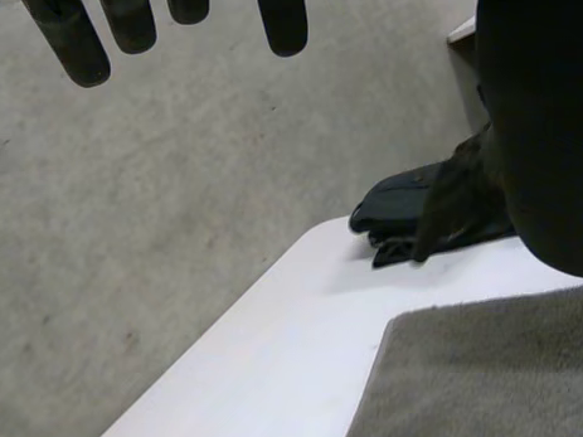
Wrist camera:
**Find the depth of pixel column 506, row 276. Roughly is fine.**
roughly 52 centimetres

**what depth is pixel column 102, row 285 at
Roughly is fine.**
roughly 67 centimetres

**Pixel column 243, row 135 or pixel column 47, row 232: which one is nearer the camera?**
pixel column 47, row 232

